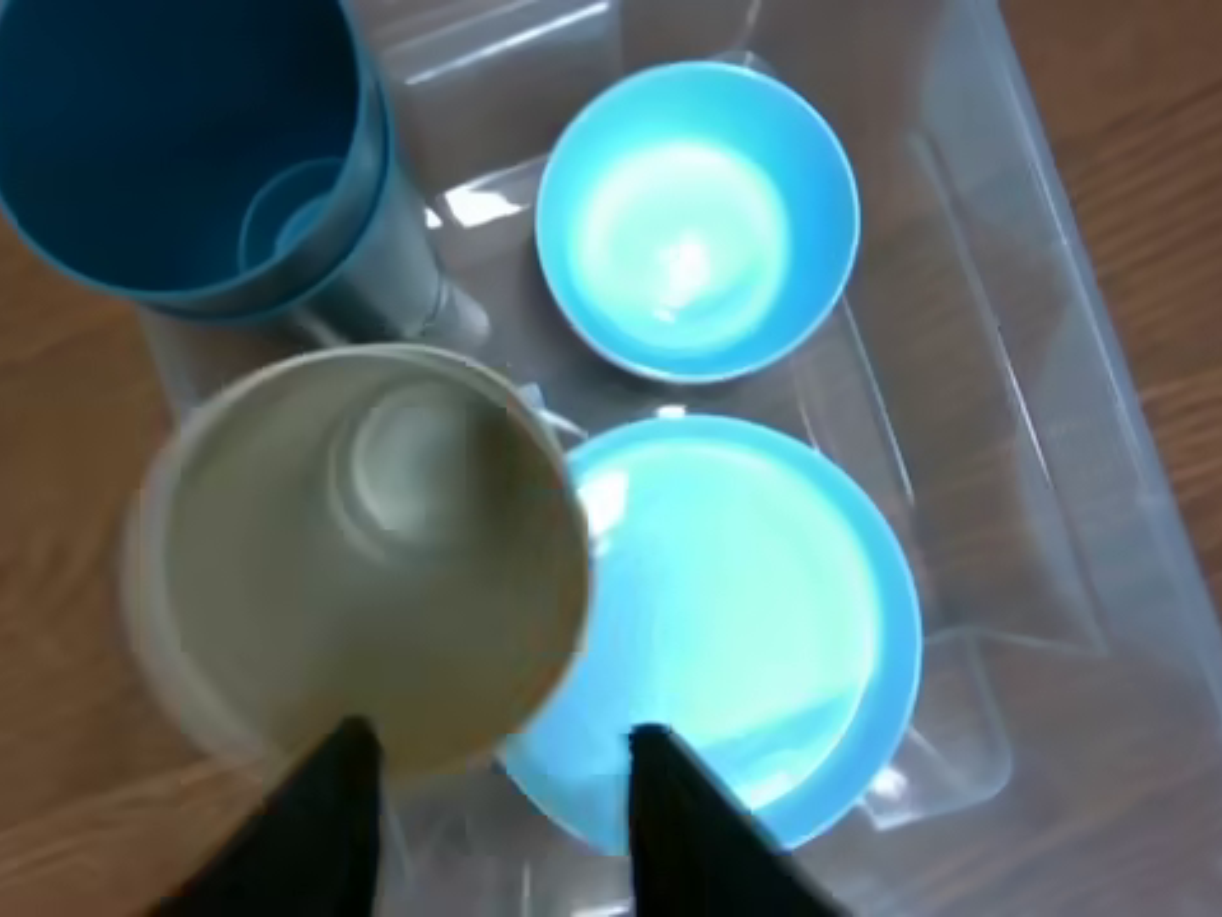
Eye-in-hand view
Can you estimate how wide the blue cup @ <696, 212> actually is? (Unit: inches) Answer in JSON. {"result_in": 4.8}
